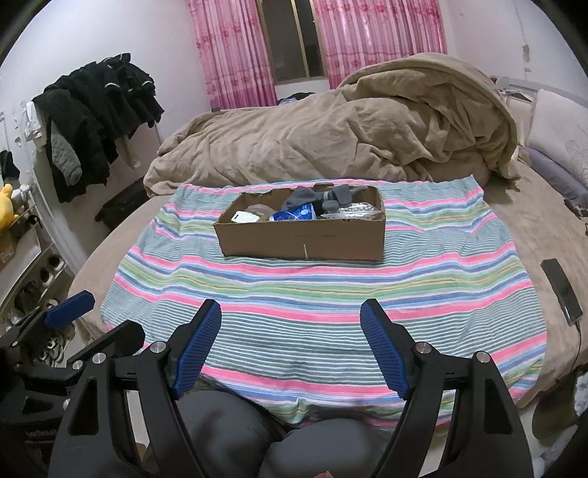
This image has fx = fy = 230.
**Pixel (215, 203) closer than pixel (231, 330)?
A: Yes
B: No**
B

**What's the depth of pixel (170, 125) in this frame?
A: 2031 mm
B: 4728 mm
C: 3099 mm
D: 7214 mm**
A

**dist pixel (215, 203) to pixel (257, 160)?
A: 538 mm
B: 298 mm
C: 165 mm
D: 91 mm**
C

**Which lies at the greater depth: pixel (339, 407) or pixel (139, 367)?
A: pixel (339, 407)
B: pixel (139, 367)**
A

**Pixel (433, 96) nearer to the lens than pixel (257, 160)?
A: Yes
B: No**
A

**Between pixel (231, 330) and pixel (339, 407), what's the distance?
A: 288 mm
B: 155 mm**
B

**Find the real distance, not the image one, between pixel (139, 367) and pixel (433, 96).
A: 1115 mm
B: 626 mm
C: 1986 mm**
B

